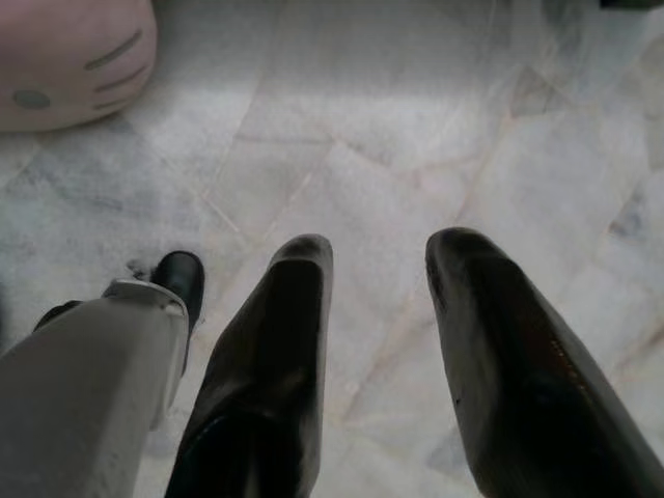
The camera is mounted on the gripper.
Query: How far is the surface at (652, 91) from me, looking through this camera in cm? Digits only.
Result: 81.9
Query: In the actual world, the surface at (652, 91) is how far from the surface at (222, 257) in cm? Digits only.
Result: 88.2
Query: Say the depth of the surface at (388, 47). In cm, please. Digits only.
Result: 68.3
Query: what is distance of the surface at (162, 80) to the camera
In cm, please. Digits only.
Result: 59.8
